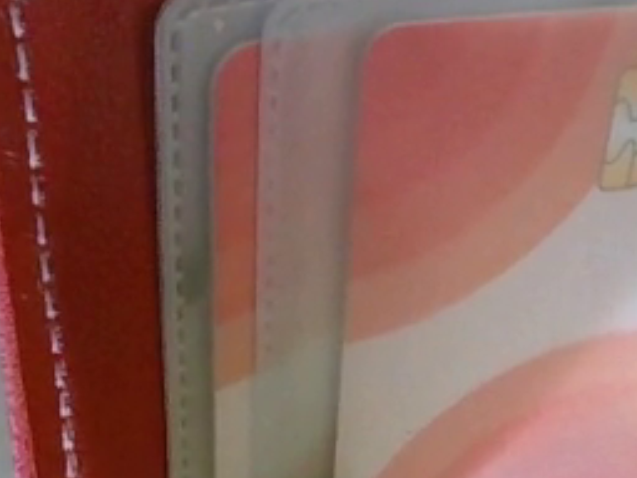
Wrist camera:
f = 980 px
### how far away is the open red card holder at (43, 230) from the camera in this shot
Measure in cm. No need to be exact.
About 7 cm

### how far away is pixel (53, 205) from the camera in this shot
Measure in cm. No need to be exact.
About 7 cm

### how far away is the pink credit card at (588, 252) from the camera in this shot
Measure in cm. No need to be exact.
About 9 cm

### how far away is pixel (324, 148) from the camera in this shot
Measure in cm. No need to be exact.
About 7 cm

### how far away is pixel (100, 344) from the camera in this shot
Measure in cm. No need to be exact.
About 7 cm

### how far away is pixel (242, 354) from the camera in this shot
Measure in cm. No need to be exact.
About 8 cm

